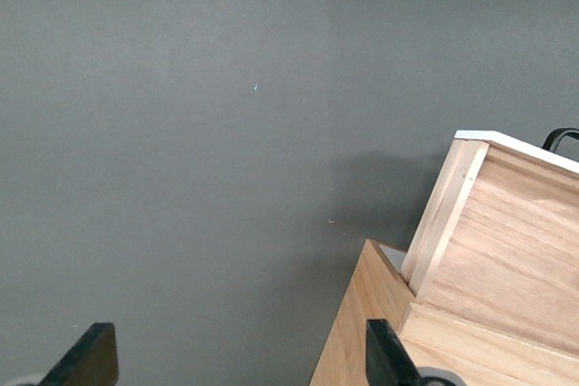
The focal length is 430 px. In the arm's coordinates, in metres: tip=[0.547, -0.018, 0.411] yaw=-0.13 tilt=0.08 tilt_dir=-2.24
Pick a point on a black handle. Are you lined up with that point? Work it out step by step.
Black handle: pixel (556, 137)
Spot straight below the gripper: (275, 184)
Offset right in the picture ~ 0.277 m
Offset up in the picture ~ 0.065 m
Picture right, in the arm's axes = (cos(yaw), sin(yaw)) = (cos(-0.13), sin(-0.13)) = (0.992, -0.130)
Picture up, in the arm's axes = (-sin(yaw), cos(yaw)) = (0.130, 0.992)
Move = offset right * picture right + offset up * picture up = 0.277 * (0.992, -0.130) + 0.065 * (0.130, 0.992) = (0.283, 0.028) m
Goal = tip + move = (0.547, -0.018) + (0.283, 0.028) = (0.830, 0.010) m
Distance to move = sqrt(0.283**2 + 0.028**2) = 0.284 m
Lined up (within 0.02 m)? 0.284 >= 0.02, so no
